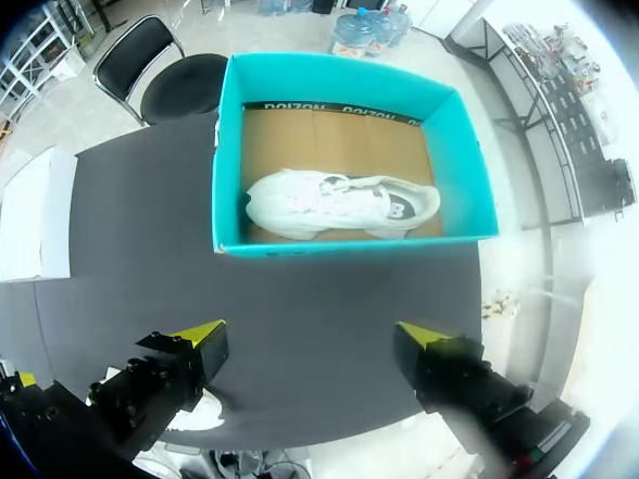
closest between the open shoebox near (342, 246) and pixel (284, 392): the open shoebox near (342, 246)
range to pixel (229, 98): 253 millimetres
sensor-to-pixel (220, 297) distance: 348 millimetres
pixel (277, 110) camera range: 387 millimetres
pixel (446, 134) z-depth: 374 millimetres
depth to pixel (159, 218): 338 millimetres
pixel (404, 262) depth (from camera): 416 millimetres
